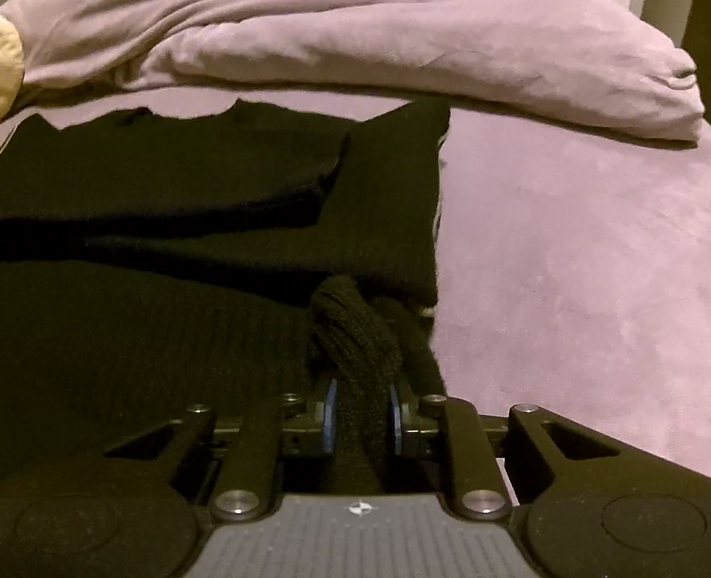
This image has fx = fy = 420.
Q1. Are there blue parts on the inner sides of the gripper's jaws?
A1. Yes, there are.

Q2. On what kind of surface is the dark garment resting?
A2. The garment is resting on a soft, pinkish-purple fabric surface that appears to be a bed.

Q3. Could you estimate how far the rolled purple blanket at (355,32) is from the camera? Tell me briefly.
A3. 44cm.

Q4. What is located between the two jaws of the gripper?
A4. A portion of the dark knitted fabric is between the two jaws of the gripper.

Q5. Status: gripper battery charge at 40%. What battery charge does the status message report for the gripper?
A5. The status message reports a gripper battery charge of 40%.

